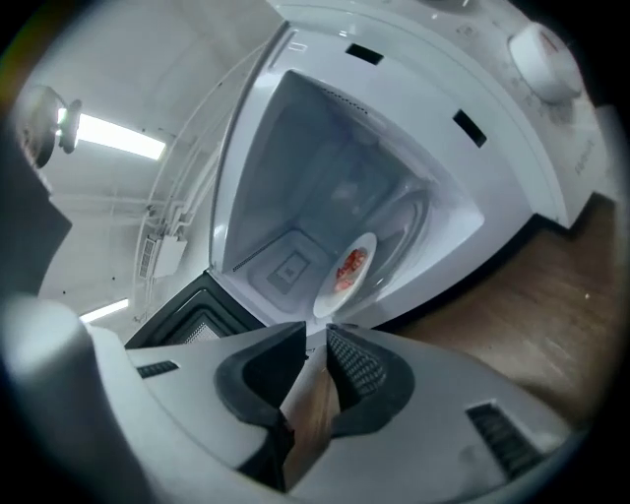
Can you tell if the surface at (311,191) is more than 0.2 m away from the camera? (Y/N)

Y

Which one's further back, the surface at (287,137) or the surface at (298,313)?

the surface at (298,313)

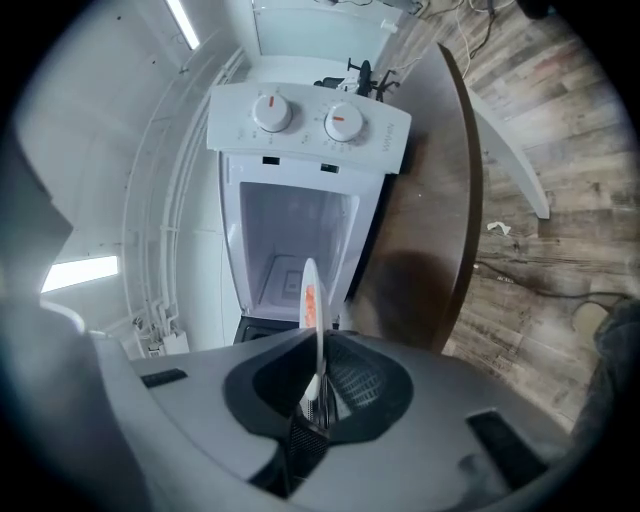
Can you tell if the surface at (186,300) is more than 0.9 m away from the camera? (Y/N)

Y

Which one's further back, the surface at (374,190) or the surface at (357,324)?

the surface at (357,324)

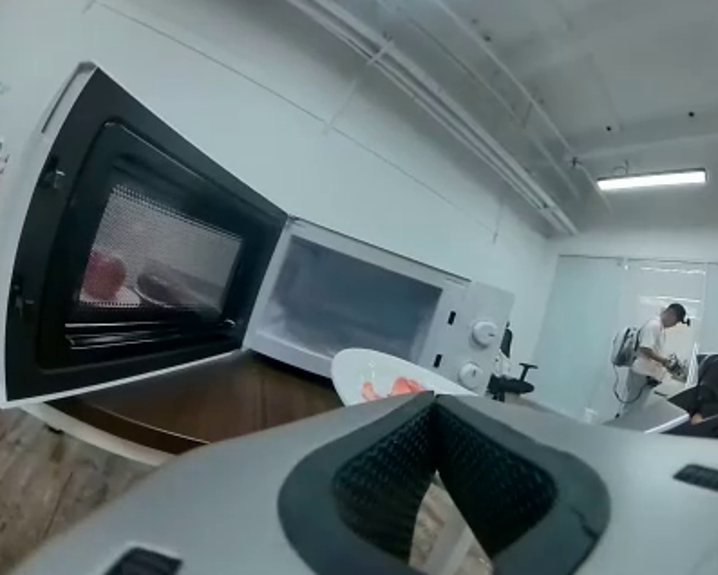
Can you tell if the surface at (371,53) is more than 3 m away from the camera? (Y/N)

N

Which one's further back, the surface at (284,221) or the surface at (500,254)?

the surface at (500,254)

